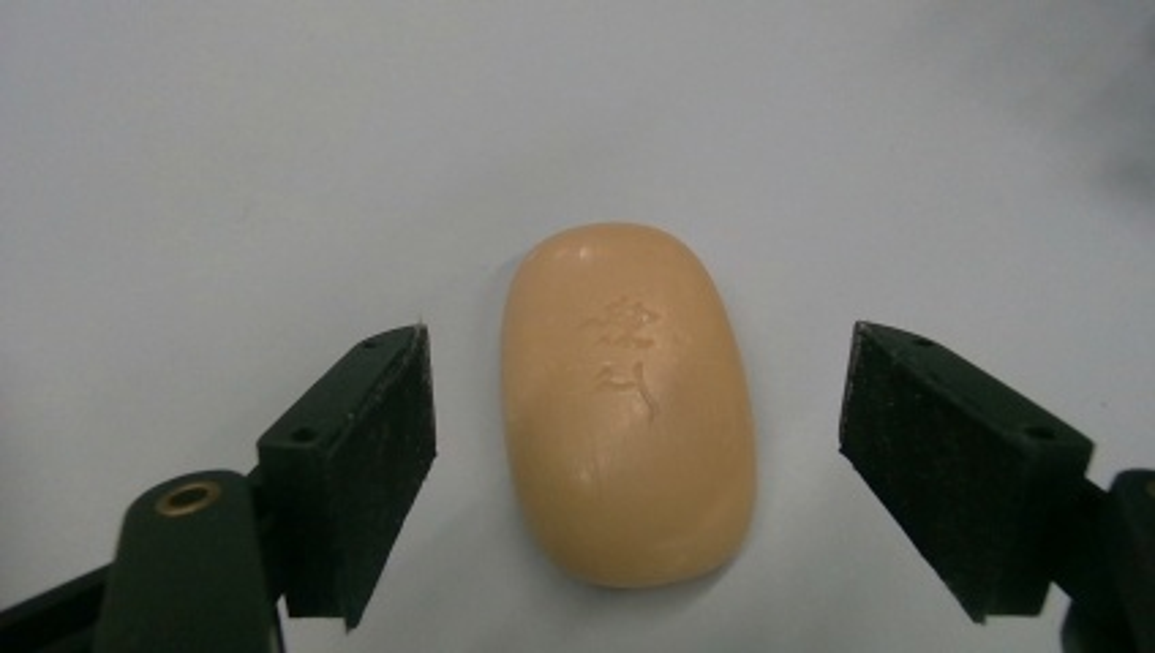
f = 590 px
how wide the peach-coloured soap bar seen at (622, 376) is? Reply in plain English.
A gripper closing on the peach-coloured soap bar seen at (622, 376) needs an opening of about 5.6 cm.
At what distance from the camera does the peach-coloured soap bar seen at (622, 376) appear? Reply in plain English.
The camera is separated from the peach-coloured soap bar seen at (622, 376) by 13.2 cm.
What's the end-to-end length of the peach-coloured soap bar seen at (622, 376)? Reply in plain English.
The longest visible dimension of the peach-coloured soap bar seen at (622, 376) is 8.9 cm.
